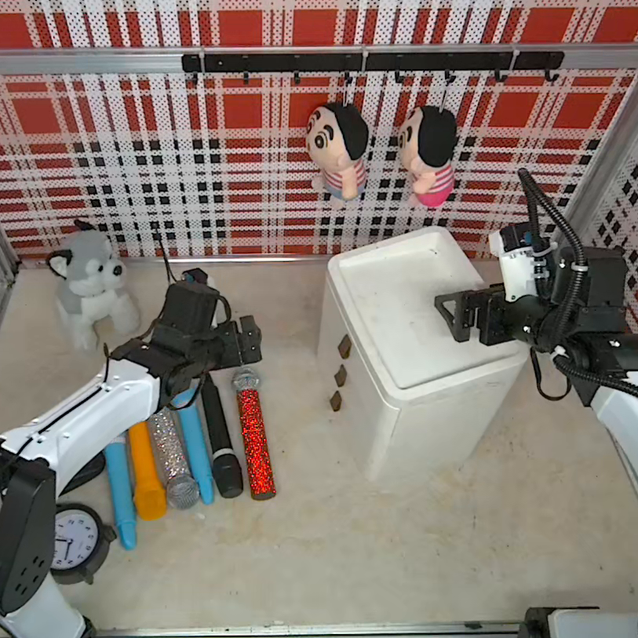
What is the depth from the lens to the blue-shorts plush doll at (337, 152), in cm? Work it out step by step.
Opposite edges: (337, 101), (337, 202)
Real size ≈ 16.6 cm
Apparent size = 202 − 101 = 101 px
Focal length ≈ 570 px
Distance from the camera = focal length × real size ÷ apparent size = 570 × 16.6 ÷ 101 = 93.7 cm
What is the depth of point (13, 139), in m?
1.046
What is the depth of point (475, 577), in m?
0.832
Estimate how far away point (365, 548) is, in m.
0.863
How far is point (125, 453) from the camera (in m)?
0.934
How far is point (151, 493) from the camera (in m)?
0.877
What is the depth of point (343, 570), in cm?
83.9
